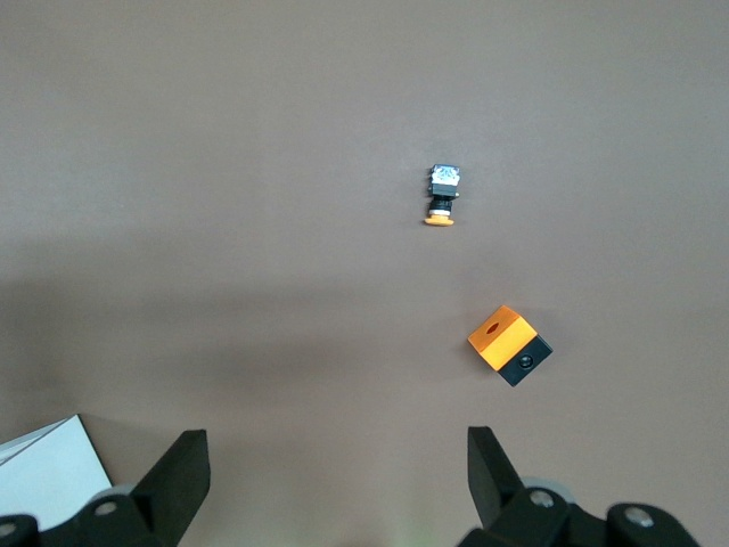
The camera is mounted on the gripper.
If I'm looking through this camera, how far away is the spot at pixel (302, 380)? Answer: Looks like 64.9 cm.
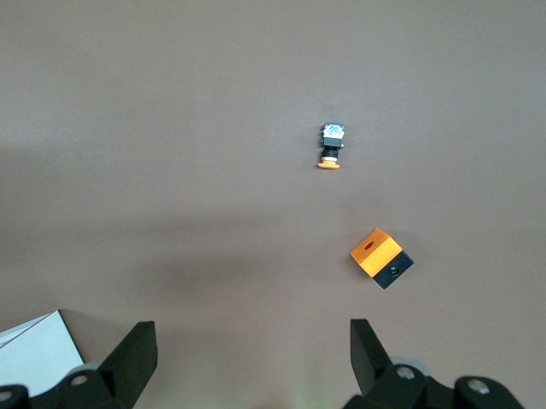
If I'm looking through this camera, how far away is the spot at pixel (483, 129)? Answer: Looks like 60.4 cm.
